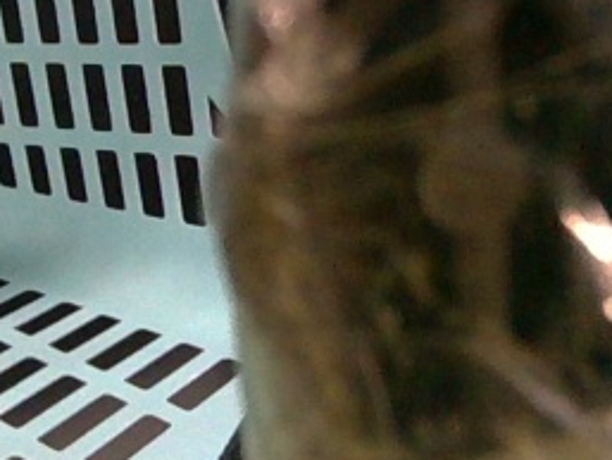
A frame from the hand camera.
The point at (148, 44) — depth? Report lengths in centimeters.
That's 27.7 cm.
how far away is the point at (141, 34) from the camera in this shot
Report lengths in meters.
The point at (141, 34) sits about 0.277 m away.
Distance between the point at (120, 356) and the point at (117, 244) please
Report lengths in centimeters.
It comes to 4.6 cm.
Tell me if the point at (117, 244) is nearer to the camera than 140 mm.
No
